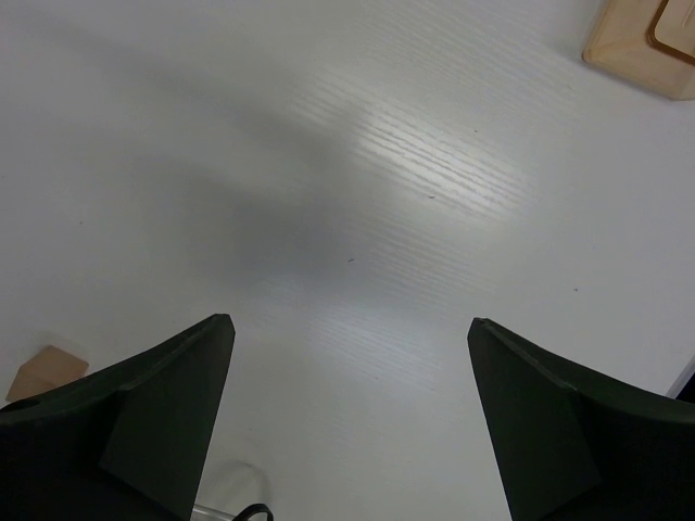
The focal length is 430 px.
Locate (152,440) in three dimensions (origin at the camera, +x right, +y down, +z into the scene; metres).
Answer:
(-0.043, 0.037, 0.091)

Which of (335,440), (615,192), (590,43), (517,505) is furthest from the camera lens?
(335,440)

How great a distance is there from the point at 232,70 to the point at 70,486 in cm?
23.9

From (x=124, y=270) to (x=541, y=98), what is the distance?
0.289 meters

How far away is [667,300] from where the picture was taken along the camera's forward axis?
11.84 inches

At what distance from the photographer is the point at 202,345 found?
0.393ft

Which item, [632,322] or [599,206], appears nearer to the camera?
[599,206]

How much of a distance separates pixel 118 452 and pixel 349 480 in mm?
299

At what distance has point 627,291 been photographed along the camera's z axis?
298mm

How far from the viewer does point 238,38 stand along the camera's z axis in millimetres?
244

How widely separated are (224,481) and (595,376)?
0.326m

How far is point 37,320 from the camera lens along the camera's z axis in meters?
0.291

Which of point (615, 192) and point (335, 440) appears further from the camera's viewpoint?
point (335, 440)

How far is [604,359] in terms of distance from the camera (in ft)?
1.029

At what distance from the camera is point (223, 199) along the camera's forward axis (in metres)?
0.271

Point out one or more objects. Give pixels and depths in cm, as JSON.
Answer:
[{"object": "pale tray", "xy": [646, 49], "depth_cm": 20.2}, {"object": "block", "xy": [43, 372], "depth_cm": 27.6}]

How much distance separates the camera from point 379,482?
13.46 inches

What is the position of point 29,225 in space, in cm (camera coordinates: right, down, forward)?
(-21.0, -2.6, 27.2)
